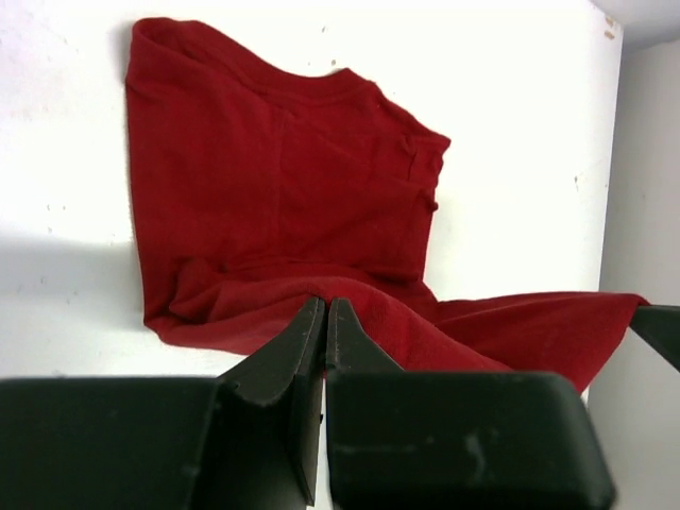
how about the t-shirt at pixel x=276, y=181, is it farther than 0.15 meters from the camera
yes
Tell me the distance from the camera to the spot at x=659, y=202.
0.654 meters
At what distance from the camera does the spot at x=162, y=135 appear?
0.281 meters
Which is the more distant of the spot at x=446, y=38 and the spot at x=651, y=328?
the spot at x=446, y=38
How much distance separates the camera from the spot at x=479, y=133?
0.480 meters
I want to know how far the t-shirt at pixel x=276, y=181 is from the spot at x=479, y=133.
0.270 meters
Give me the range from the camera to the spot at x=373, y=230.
0.393 meters
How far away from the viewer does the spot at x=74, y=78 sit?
0.255 meters
